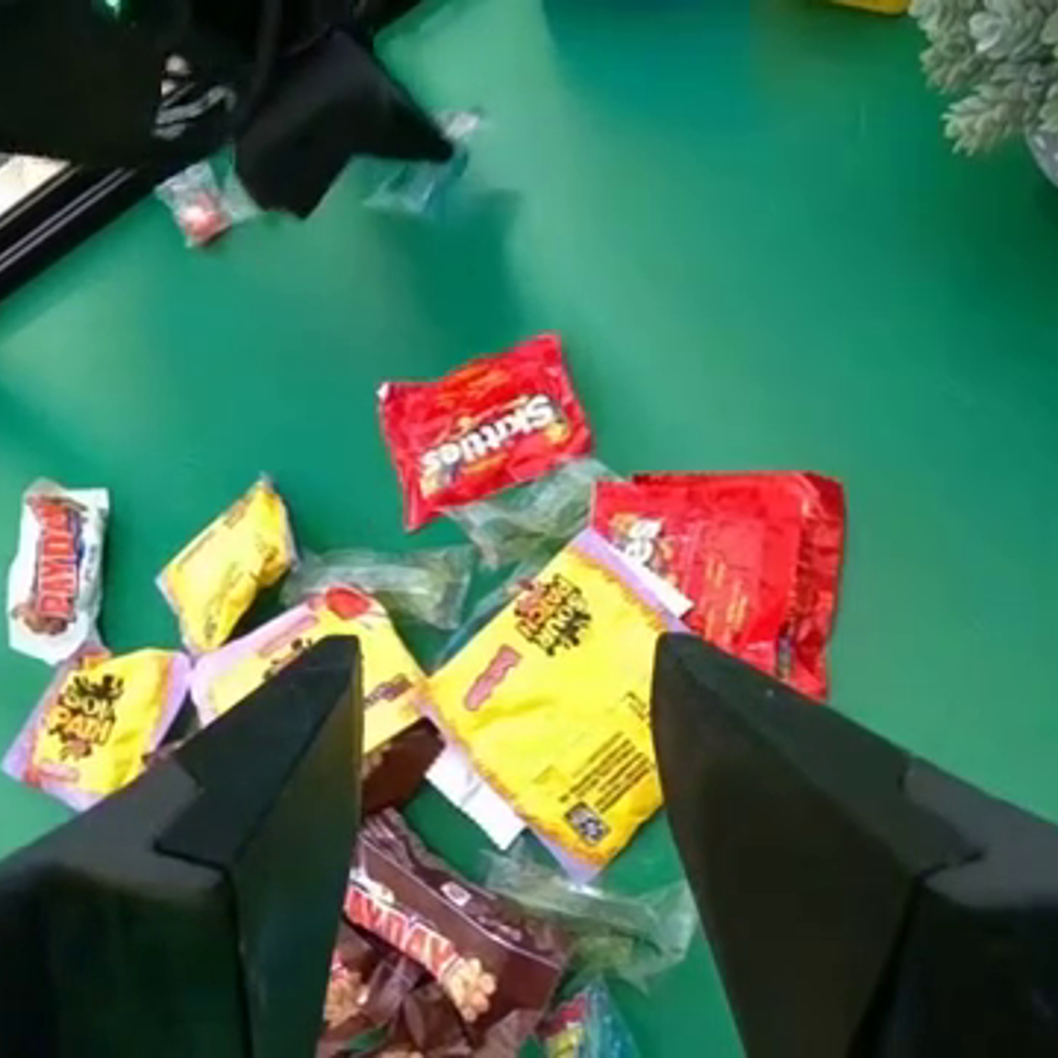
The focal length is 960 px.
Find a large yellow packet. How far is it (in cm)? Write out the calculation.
Location: (104, 718)
Opposite edges: (57, 794), (142, 650)
Apparent size = √((142 − 57)² + (794 − 650)²) = 167 px
Actual size ≈ 6.6 cm
Distance = focal length × actual size / apparent size = 960 × 6.6 / 167 = 37.9 cm
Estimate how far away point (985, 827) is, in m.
0.06
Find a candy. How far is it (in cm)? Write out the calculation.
Location: (483, 427)
Opposite edges: (394, 457), (577, 401)
Apparent size = √((577 − 394)² + (457 − 401)²) = 191 px
Actual size ≈ 8.0 cm
Distance = focal length × actual size / apparent size = 960 × 8.0 / 191 = 40.2 cm
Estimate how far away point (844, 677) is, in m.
0.29
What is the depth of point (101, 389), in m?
0.54
